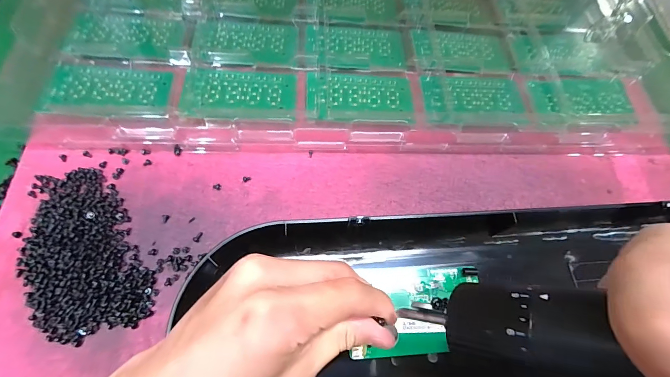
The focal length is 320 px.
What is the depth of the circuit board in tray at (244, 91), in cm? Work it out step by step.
Edges: (182, 91), (295, 98)
True size ≈ 10.8 cm
Size in the image = √((295 − 182)² + (98 − 91)²) = 113 px
Depth = focal length × true size / size in the image = 320 × 10.8 / 113 = 30.6 cm
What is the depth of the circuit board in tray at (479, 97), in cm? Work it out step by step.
Edges: (423, 99), (523, 102)
True size ≈ 10.0 cm
Size in the image = √((523 − 423)² + (102 − 99)²) = 100 px
Depth = focal length × true size / size in the image = 320 × 10.0 / 100 = 32.0 cm
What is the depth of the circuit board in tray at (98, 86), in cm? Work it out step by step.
Edges: (46, 89), (169, 96)
True size ≈ 11.2 cm
Size in the image = √((169 − 46)² + (96 − 89)²) = 123 px
Depth = focal length × true size / size in the image = 320 × 11.2 / 123 = 29.1 cm
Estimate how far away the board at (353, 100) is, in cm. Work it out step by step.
Edges: (306, 96), (412, 100)
True size ≈ 10.3 cm
Size in the image = √((412 − 306)² + (100 − 96)²) = 106 px
Depth = focal length × true size / size in the image = 320 × 10.3 / 106 = 31.1 cm
